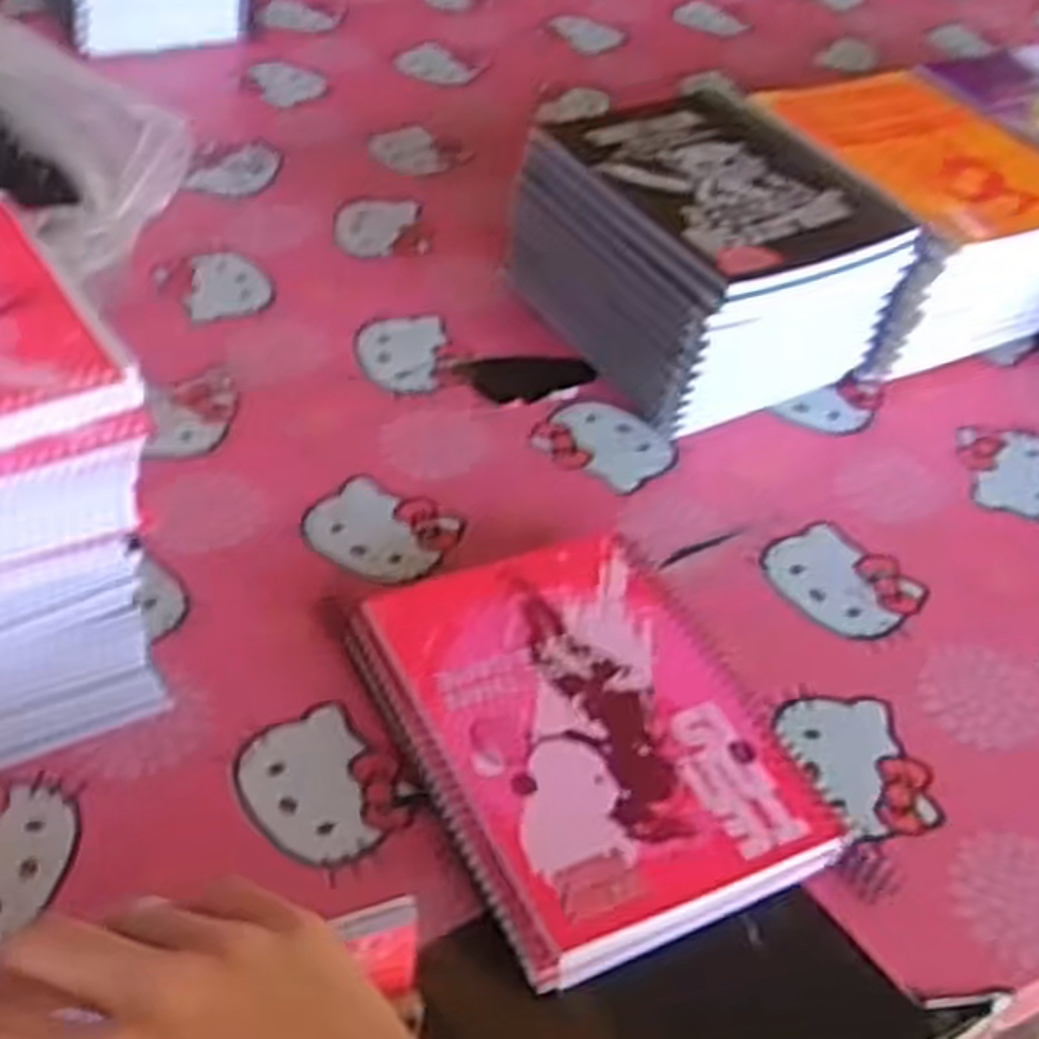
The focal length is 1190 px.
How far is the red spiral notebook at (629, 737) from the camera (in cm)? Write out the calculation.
Edge pixels: (497, 561), (699, 929)
Real span ≈ 19.7 cm
Span in pixels = √((699 - 497)² + (929 - 561)²) = 420 px
Depth = focal length · real span / span in pixels = 1190 · 19.7 / 420 = 55.8 cm
